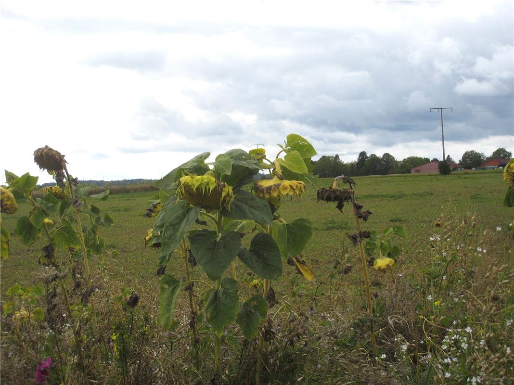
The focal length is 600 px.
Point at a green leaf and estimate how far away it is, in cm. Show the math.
Pixel: (173, 225)
Endpoints: (159, 263), (184, 200)
Size in the image = sqrt((184 - 159)^2 + (263 - 200)^2) = 68 px
Actual size: about 31.8 cm
Distance from the camera = focal length * actual size / size in the image = 600 * 31.8 / 68 = 280.6 cm
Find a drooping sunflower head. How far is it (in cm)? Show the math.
Pixel: (205, 191)
Endpoints: (178, 184), (232, 198)
Size in the image = sqrt((232 - 178)^2 + (198 - 184)^2) = 56 px
Actual size: about 25.7 cm
Distance from the camera = focal length * actual size / size in the image = 600 * 25.7 / 56 = 275.4 cm
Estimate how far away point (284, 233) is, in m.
3.173
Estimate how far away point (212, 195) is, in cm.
281.4
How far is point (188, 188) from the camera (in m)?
2.792
